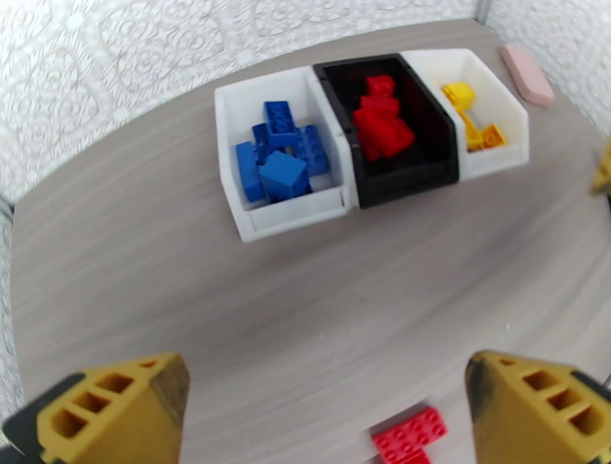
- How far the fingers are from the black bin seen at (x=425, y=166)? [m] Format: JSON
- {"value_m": 0.271}
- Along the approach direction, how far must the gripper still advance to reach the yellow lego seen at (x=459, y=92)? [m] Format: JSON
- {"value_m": 0.371}
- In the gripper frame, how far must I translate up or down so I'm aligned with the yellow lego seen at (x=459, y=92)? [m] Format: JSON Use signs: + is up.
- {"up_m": 0.067}
